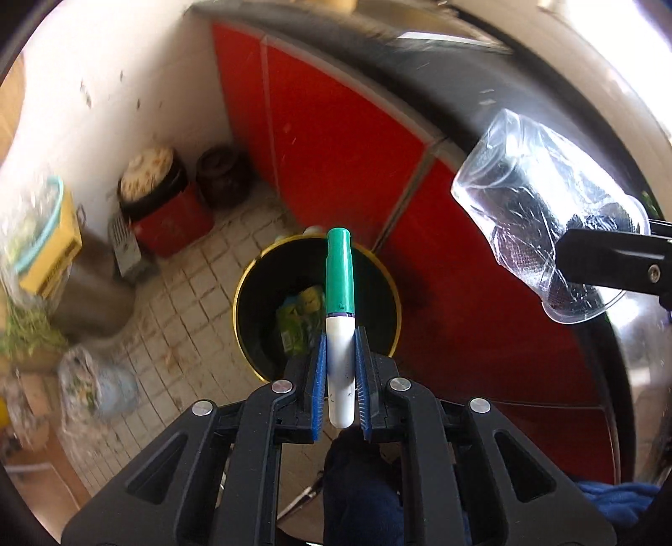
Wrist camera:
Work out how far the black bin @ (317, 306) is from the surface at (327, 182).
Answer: approx 25.4 cm
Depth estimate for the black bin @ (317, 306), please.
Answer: Somewhere near 53.9 cm.
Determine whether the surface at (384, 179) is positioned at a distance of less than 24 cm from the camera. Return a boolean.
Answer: false
